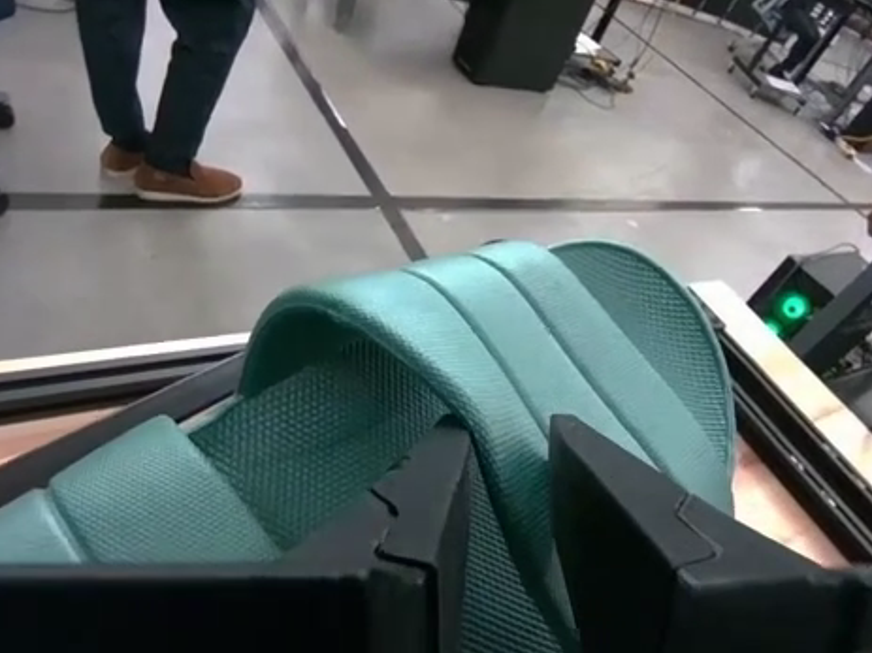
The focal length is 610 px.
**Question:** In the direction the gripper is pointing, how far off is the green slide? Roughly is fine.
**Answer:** Close to 19 mm.

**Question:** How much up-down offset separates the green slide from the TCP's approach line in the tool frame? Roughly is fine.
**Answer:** Just 15 mm up.

